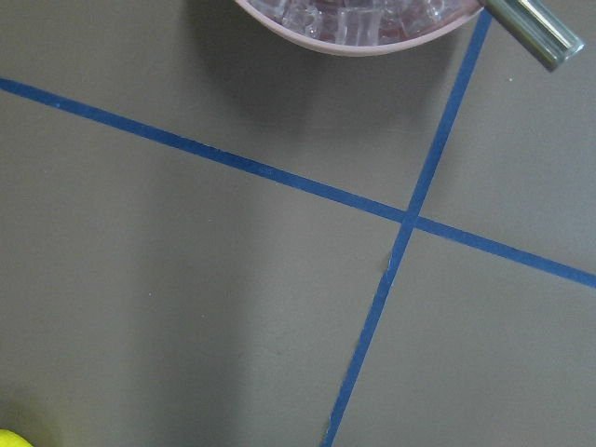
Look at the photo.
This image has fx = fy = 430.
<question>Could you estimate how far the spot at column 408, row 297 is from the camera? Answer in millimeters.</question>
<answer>Looks like 364 mm.</answer>
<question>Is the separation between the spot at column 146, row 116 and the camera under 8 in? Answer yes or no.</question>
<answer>no</answer>
